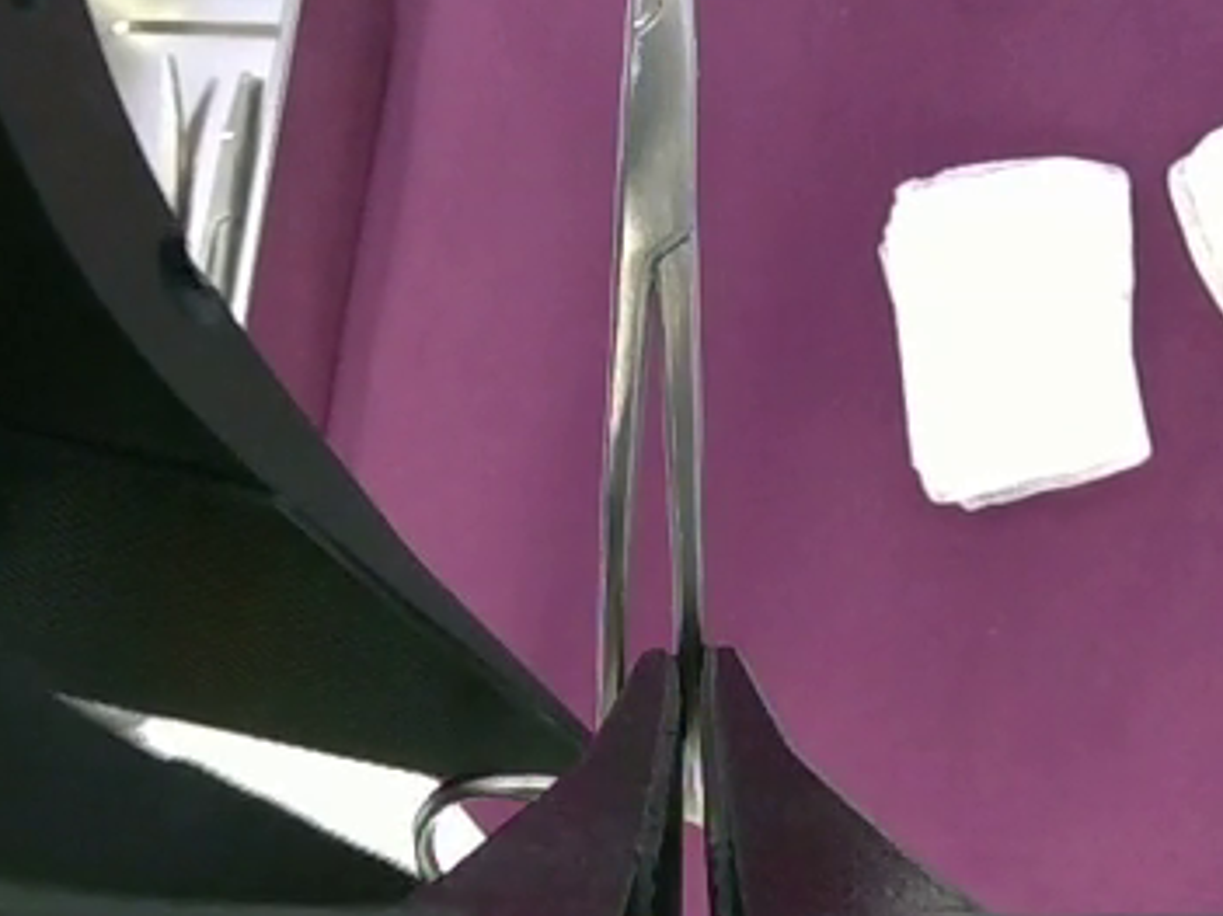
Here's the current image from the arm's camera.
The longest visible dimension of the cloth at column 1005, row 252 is 7.2 cm.
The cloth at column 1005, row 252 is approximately 4.9 cm in width.
